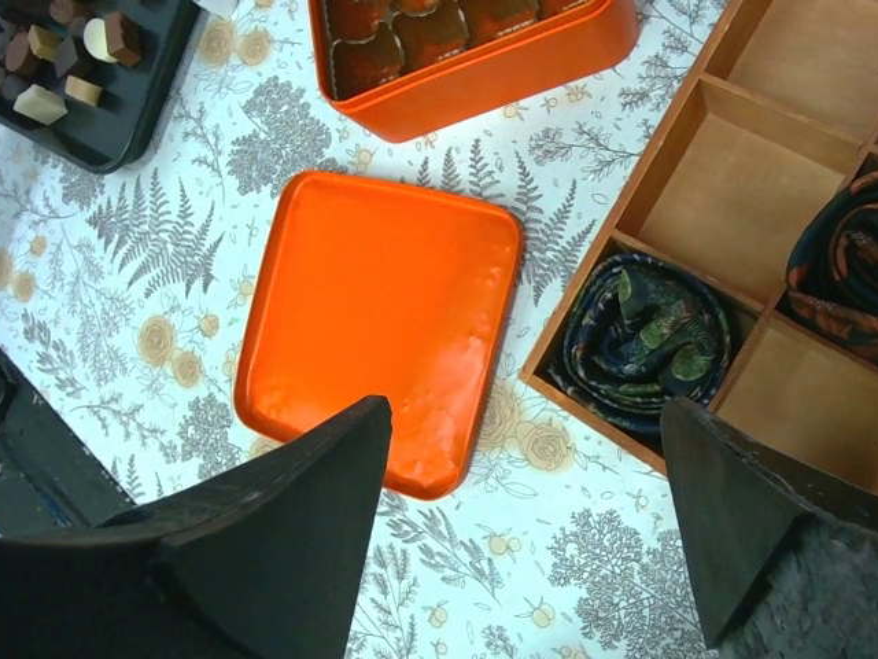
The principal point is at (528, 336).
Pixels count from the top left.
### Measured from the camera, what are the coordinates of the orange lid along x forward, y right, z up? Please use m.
(0.388, -0.089, 0.052)

